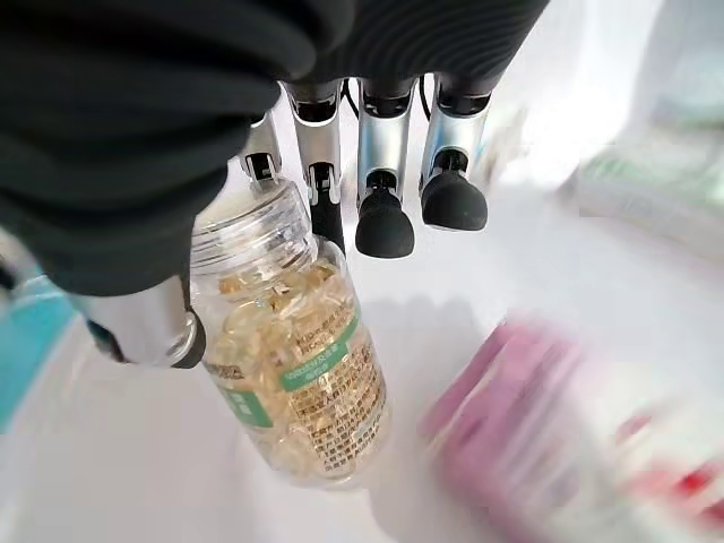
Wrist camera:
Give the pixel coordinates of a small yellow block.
I'd need a view that shows the small yellow block, and this one doesn't.
Range to pixel (442, 134)? A rough figure will do. Reply in plain English.
10 cm from the camera.
depth from camera for the bottle at (298, 360)
A rough figure will do. Reply in plain English.
8 cm from the camera.
